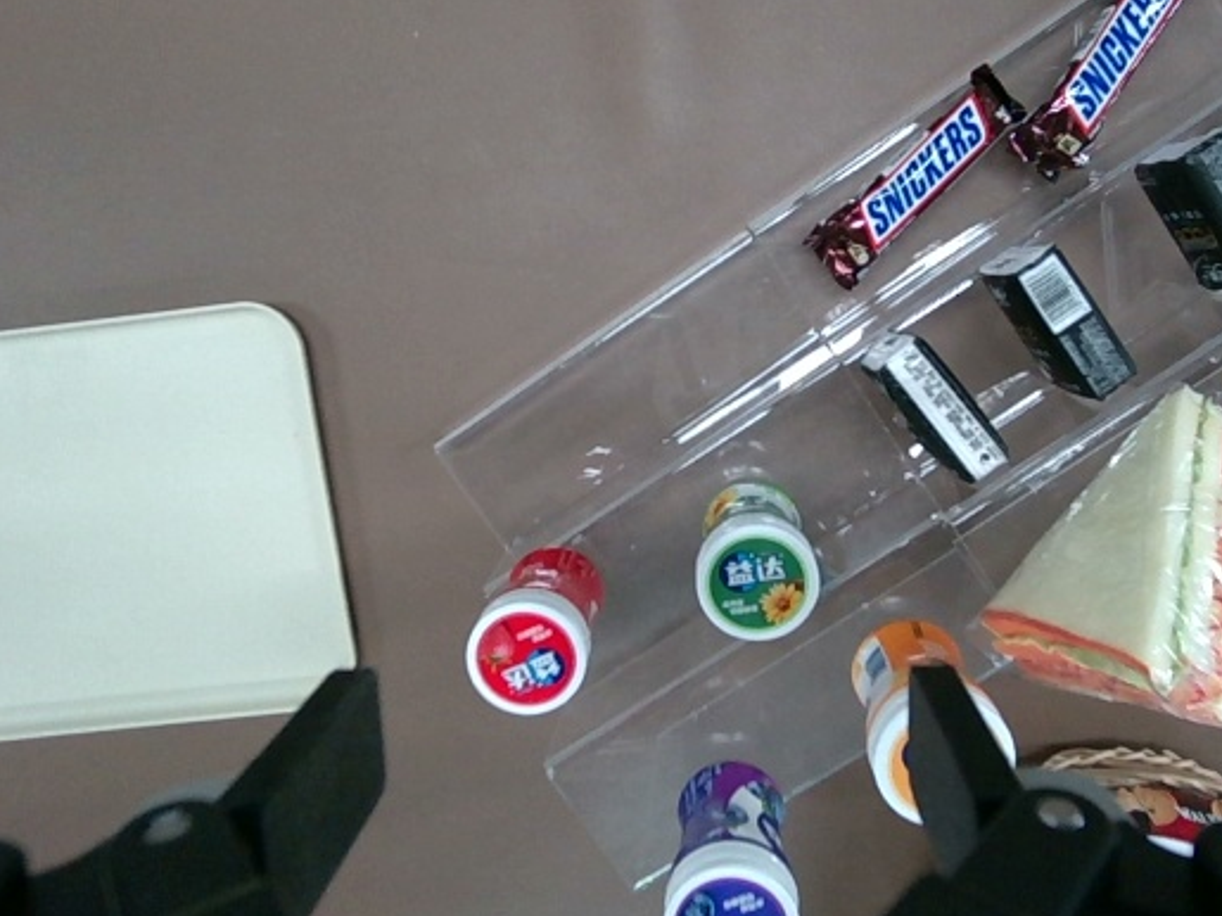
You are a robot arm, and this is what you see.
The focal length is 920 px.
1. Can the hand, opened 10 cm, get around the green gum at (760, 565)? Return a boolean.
true
